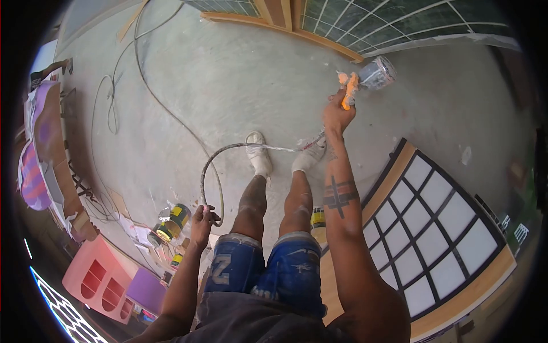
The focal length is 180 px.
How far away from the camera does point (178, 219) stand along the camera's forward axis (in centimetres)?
112.3

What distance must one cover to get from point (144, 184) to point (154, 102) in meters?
0.729

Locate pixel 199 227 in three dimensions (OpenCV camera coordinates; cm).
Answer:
(-23.6, 16.7, 44.7)

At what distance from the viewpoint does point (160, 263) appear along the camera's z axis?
69.74 inches

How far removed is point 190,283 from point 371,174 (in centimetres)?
107.7

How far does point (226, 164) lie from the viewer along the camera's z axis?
106.5 cm

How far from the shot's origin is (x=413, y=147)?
0.731m

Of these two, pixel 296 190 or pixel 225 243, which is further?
pixel 296 190

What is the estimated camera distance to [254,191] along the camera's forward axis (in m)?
0.773

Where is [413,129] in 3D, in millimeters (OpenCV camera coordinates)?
(847, -252, 863)

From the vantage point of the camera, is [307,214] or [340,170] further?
[307,214]

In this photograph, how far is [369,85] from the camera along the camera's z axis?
0.387m

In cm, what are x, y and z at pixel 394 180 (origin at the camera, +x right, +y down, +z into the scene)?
(61.8, 6.1, 81.6)

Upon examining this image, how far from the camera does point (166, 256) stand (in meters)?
1.657

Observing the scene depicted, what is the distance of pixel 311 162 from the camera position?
0.932 metres

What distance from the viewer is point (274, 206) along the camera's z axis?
1.172 m

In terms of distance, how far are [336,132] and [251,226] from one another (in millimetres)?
396

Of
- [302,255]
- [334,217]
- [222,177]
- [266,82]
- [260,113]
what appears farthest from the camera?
[222,177]

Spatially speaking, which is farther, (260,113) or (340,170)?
(260,113)

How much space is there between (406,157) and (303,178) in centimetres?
57.5

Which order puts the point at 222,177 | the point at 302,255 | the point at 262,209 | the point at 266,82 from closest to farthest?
the point at 302,255 → the point at 262,209 → the point at 266,82 → the point at 222,177

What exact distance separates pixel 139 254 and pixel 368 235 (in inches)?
117.27

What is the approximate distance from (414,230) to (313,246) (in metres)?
0.490
